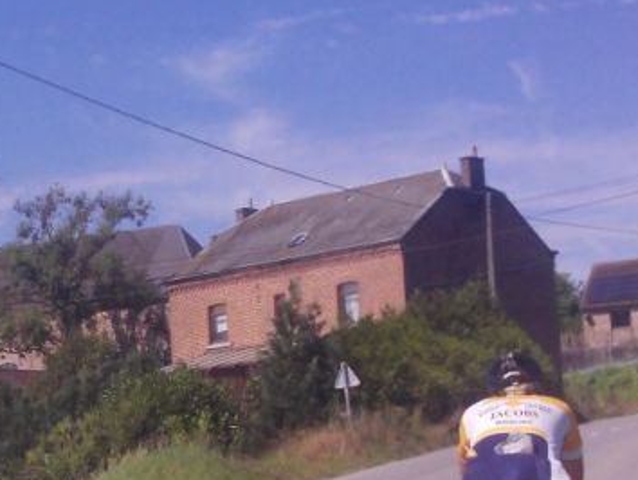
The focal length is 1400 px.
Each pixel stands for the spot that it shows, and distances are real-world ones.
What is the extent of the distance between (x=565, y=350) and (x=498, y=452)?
68.5 meters

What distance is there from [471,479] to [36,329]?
183 feet

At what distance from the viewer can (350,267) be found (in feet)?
168

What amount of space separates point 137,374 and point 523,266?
2813 cm

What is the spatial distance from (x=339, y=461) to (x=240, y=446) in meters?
3.24

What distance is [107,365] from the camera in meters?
37.7

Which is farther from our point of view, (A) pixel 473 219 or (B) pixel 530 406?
(A) pixel 473 219

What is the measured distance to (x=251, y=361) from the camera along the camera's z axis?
1939 inches

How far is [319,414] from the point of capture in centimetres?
3493

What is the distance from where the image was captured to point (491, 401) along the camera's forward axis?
5983mm

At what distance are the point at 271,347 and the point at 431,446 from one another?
4868 mm

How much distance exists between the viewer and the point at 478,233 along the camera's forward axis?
181ft

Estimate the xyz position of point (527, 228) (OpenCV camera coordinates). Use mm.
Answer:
(8446, -427, 58790)

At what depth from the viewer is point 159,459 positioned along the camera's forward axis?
74.8ft

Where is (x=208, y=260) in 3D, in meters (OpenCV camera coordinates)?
(-4.54, 0.84, 57.40)

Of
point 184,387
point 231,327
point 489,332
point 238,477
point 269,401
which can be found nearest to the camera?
point 238,477

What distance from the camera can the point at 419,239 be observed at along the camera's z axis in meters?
50.7

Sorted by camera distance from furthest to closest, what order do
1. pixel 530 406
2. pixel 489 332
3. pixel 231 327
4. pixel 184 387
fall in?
pixel 231 327 → pixel 489 332 → pixel 184 387 → pixel 530 406

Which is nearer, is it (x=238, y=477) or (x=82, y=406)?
(x=238, y=477)

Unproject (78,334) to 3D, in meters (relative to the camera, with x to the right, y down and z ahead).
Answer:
(-9.00, 3.52, 51.86)

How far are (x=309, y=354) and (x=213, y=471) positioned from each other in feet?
43.5

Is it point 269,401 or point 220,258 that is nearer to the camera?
point 269,401

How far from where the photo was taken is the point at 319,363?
3575 centimetres
